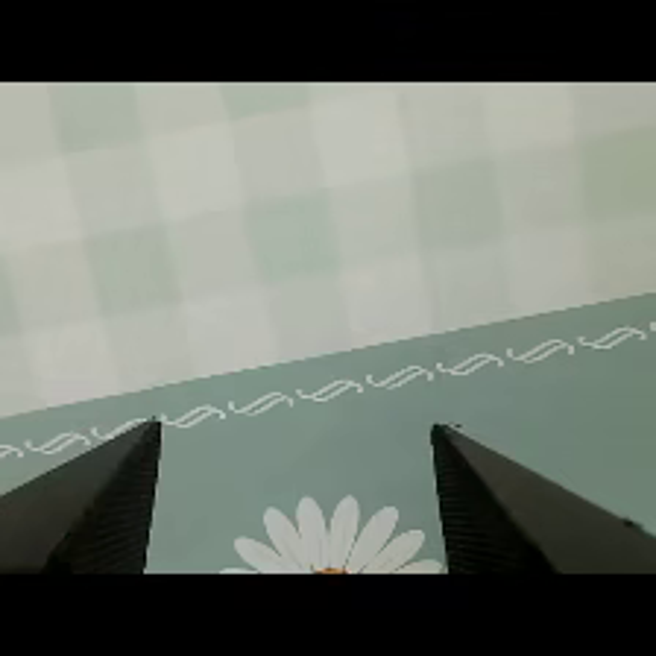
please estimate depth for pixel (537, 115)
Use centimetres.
32.2cm

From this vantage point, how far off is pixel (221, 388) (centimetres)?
34.5cm

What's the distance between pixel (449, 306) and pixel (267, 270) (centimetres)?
8.9cm

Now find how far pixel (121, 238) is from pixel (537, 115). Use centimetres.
20.1cm

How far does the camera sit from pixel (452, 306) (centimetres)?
33.8cm

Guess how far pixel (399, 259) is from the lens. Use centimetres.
33.4cm

